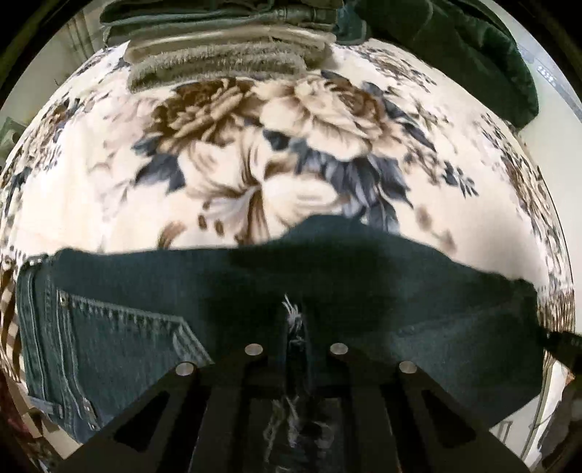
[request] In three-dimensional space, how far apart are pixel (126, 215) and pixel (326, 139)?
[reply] About 199 mm.
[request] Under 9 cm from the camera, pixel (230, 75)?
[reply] nope
